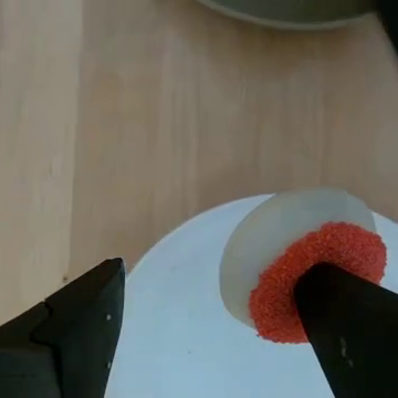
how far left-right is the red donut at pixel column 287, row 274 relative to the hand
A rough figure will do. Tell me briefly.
0.02 m to the right, approximately.
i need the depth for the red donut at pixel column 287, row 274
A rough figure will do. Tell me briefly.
Roughly 0.10 m from the viewpoint.
